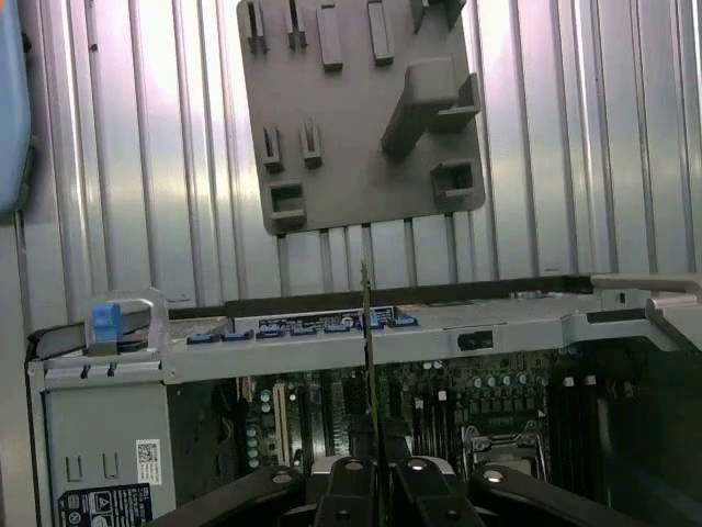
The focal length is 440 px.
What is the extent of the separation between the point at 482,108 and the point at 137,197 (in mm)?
334

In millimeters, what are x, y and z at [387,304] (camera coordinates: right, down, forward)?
(33, 32, 389)

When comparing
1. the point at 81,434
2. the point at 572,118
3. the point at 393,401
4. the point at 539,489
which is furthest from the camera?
the point at 572,118

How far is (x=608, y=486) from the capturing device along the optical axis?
0.392 meters

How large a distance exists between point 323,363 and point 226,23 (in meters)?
0.342

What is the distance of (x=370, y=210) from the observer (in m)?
0.402

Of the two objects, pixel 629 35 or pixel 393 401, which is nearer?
pixel 393 401

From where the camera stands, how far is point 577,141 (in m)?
0.416

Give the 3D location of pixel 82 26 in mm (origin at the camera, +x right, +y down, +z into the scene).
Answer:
(-248, -224, 397)

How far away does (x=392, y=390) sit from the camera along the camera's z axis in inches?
15.16

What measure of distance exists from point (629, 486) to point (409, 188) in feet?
1.046

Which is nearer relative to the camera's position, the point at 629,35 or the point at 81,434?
the point at 81,434

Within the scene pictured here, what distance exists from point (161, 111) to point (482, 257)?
0.329 m

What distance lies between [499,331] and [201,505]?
187 millimetres

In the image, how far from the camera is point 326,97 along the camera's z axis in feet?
1.305

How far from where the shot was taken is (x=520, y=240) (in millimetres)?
413

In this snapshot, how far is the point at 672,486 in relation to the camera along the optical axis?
31.3 centimetres

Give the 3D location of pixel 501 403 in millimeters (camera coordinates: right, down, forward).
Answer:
(137, 122, 392)

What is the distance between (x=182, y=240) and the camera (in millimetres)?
400

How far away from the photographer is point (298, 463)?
0.373m

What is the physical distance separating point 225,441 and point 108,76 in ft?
1.128

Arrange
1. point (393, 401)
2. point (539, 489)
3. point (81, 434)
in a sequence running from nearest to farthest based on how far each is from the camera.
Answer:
point (539, 489), point (81, 434), point (393, 401)
